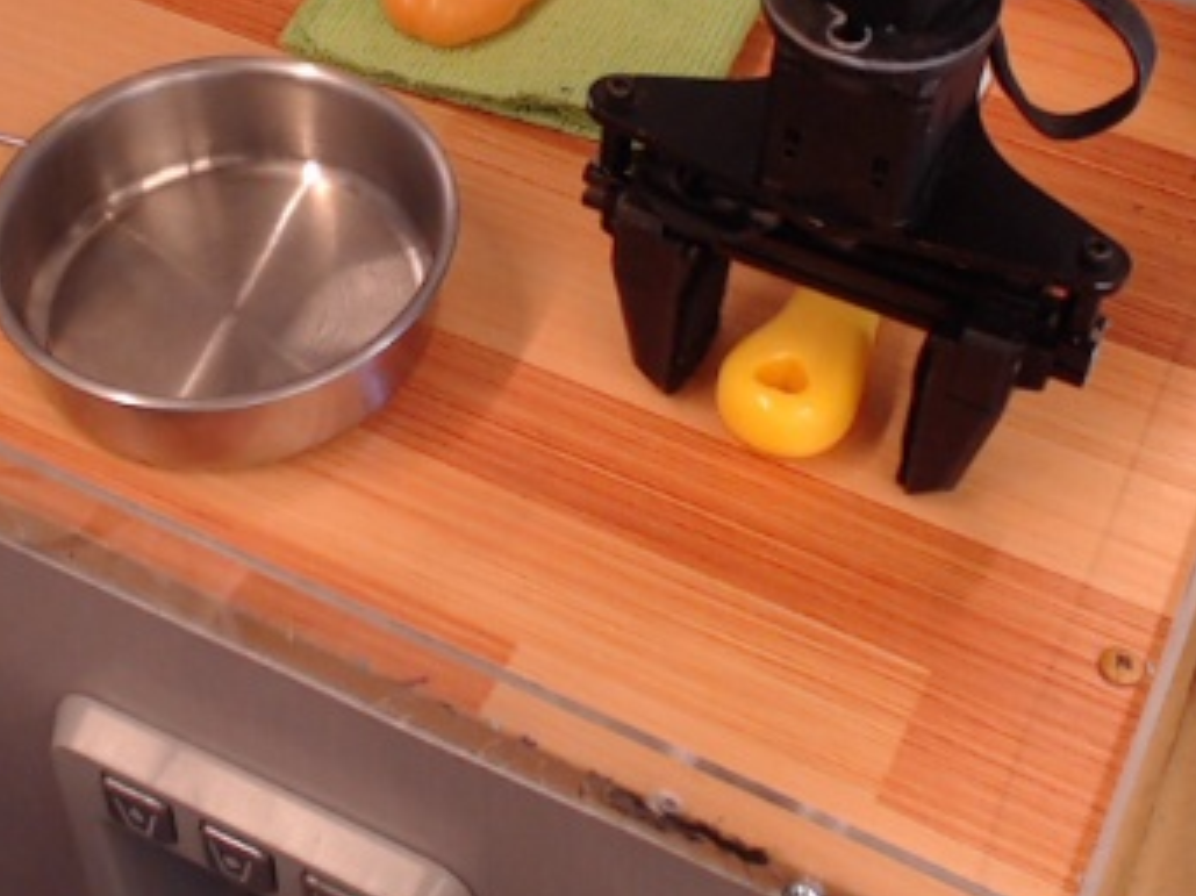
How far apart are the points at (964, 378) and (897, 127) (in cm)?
5.6
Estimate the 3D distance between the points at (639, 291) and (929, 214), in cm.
6.3
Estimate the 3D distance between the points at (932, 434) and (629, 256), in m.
0.066
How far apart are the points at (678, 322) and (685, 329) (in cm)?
0.8
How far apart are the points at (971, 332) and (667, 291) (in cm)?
6.1
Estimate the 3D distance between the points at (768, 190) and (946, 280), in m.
0.039
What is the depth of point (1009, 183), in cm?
38.7
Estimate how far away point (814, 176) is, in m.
0.377
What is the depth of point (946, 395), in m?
0.392
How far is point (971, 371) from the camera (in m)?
0.385
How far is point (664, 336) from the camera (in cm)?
42.3
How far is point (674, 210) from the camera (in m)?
0.402
